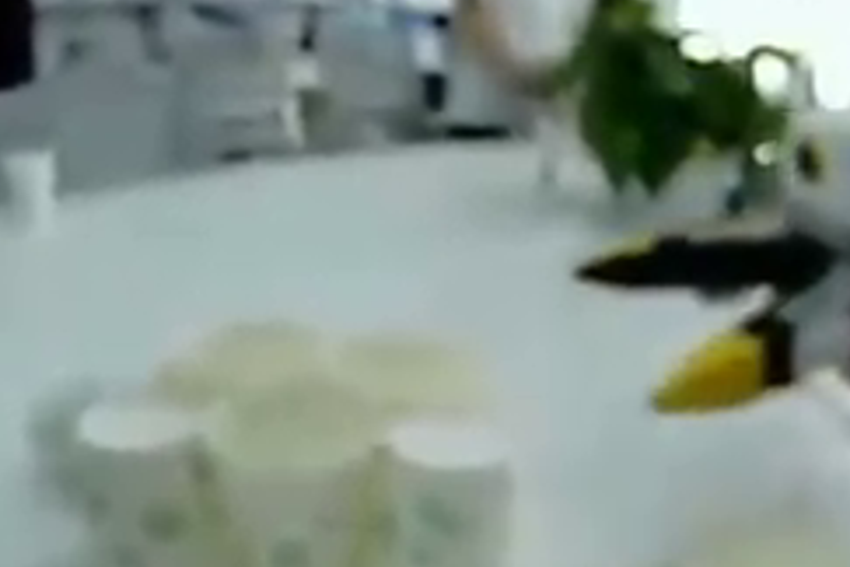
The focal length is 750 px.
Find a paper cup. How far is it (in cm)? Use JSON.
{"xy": [442, 512], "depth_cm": 28.1}
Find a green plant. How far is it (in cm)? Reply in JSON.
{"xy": [659, 106], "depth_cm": 83.8}
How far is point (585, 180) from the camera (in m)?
1.215
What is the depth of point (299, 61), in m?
3.013
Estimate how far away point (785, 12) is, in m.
4.515
